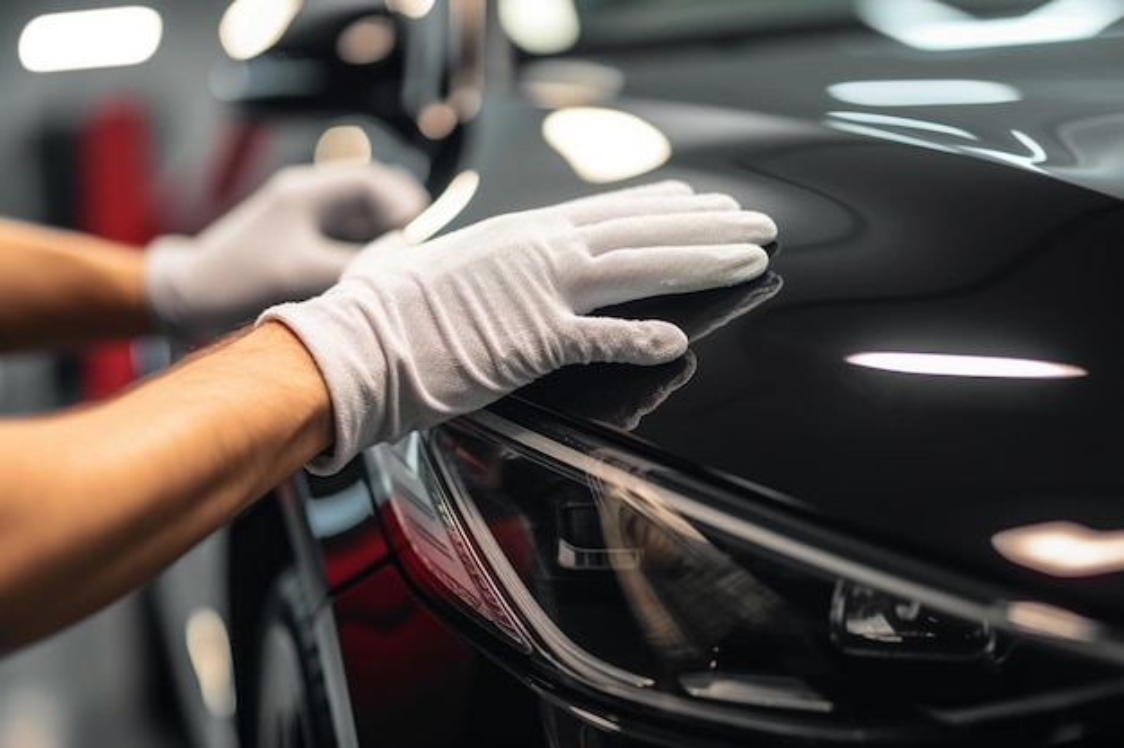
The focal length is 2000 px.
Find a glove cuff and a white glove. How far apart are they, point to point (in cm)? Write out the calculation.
Glove cuff: pixel (342, 375), depth ~ 93.8 cm
White glove: pixel (510, 304), depth ~ 96.4 cm
Gap in the image plane ~ 8.6 cm
Depth gap = 96.4 - 93.8 = 2.6 cm
Distance = sqrt(gap in the image plane**2 + depth gap**2) = sqrt(8.6**2 + 2.6**2) = 9.0 cm
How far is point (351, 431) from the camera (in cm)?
94.7
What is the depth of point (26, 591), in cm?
81.4
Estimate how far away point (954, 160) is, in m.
0.95
